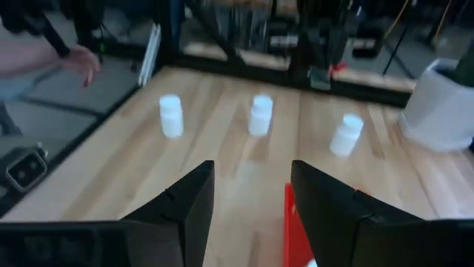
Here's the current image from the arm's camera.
<question>Taking the red basket @ [295, 252] as the fixed target, in which direction, right or left, must the bottle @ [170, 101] travel within the frame?
A) right
B) left</question>
<answer>A)</answer>
<question>in the picture, is the red basket @ [295, 252] down or up relative to the bottle?
A) down
B) up</question>
<answer>A)</answer>
